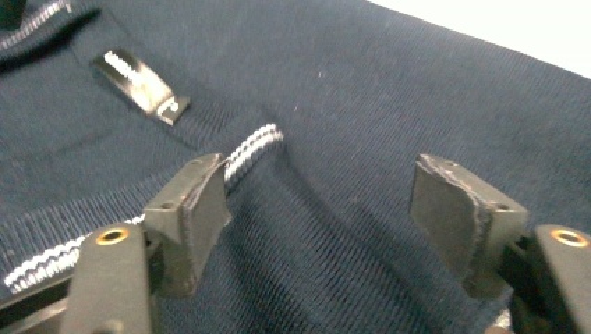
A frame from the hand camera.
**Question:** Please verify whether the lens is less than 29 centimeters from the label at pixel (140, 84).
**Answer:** yes

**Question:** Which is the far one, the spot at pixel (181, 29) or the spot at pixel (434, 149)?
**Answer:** the spot at pixel (181, 29)

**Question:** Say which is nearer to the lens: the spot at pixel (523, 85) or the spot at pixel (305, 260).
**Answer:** the spot at pixel (305, 260)

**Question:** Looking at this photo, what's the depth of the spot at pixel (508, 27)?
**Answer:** 18.9 centimeters

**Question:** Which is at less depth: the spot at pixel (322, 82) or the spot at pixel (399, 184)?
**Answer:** the spot at pixel (399, 184)

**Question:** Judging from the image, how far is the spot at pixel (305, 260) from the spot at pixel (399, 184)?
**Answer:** 5.0 centimeters

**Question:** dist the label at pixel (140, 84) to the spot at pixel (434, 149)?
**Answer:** 13.7 centimeters

